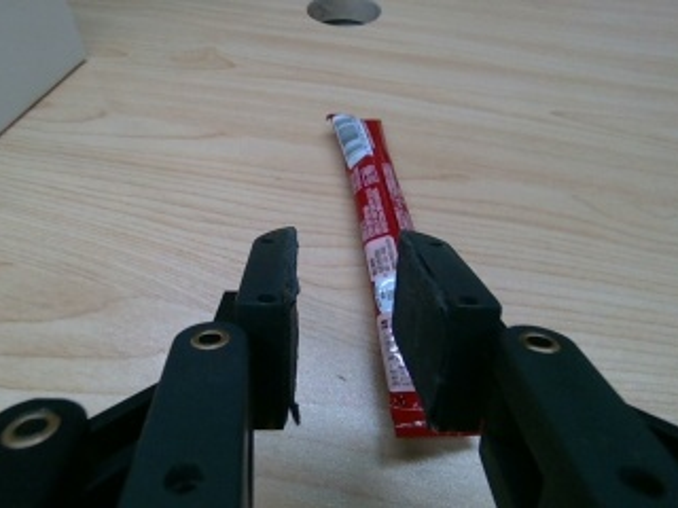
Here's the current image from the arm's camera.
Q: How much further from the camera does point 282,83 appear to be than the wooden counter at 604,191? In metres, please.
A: It's 0.043 meters farther away.
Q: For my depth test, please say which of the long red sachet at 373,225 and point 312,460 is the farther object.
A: The farther one is the long red sachet at 373,225.
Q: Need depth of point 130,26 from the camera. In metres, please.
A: About 0.284 meters from the camera.
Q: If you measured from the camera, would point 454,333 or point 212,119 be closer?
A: I'd say point 454,333.
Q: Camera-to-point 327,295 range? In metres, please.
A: Roughly 0.163 meters.
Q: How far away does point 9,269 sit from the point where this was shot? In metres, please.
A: Roughly 0.162 meters from the viewpoint.
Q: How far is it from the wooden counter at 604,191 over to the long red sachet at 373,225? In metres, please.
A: Just about 0.108 meters.
